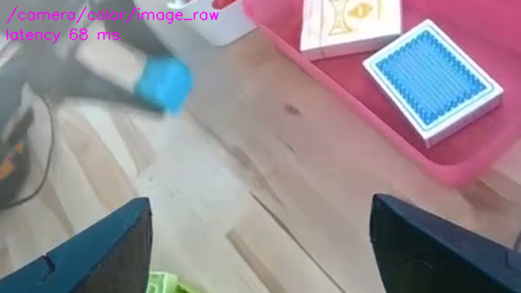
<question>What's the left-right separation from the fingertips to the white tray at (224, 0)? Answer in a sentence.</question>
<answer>The left-right offset of the white tray at (224, 0) with respect to the end effector is 1.6 cm left.</answer>
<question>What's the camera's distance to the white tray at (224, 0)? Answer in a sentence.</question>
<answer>The depth at the white tray at (224, 0) is 44.7 cm.</answer>
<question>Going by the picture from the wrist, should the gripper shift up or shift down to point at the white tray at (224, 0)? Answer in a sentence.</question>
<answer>To be aimed dead at the white tray at (224, 0), I should move in my camera view up.</answer>
